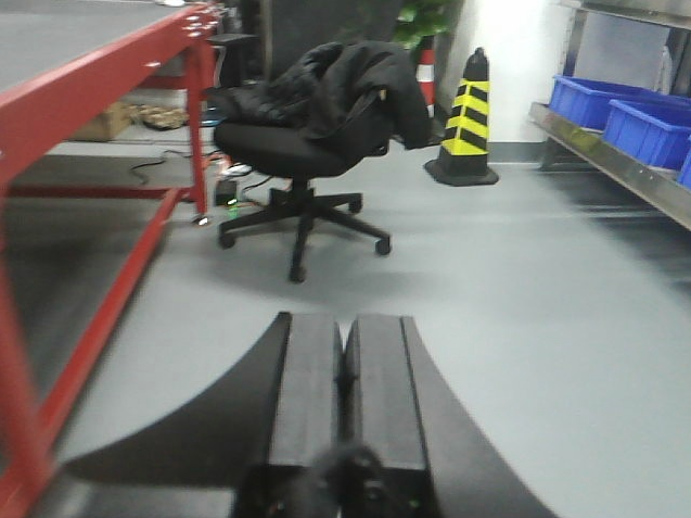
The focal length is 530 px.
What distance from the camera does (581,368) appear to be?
1.478m

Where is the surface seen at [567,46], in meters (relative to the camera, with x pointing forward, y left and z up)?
(2.544, -1.055, 1.012)

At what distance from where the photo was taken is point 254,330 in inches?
60.47

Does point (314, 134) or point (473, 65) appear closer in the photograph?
point (314, 134)

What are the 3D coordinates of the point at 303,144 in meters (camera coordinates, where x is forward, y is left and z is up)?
(1.592, 0.127, 0.343)

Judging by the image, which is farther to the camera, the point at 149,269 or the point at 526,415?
the point at 149,269

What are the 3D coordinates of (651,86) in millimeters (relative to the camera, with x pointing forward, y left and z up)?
(2642, -1498, 848)

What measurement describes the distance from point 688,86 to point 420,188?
1253 millimetres

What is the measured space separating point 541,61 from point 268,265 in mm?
1776

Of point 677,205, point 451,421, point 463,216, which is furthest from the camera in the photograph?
point 463,216

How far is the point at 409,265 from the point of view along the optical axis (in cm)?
191.0

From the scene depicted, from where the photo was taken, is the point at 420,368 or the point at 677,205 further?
the point at 677,205

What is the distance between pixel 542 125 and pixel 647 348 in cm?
133.6

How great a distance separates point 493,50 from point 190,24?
160.2 cm

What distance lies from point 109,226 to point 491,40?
1.957 m

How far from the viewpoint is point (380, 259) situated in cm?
193.5

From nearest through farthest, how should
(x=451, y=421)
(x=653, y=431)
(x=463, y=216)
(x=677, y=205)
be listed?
(x=451, y=421) → (x=653, y=431) → (x=677, y=205) → (x=463, y=216)

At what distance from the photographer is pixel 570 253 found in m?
2.045

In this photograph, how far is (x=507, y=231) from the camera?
2175mm

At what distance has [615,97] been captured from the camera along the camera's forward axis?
2.196 metres

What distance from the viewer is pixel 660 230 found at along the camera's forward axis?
2.261 metres

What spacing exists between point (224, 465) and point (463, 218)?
88.81 inches

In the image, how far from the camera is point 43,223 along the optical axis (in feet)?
6.731
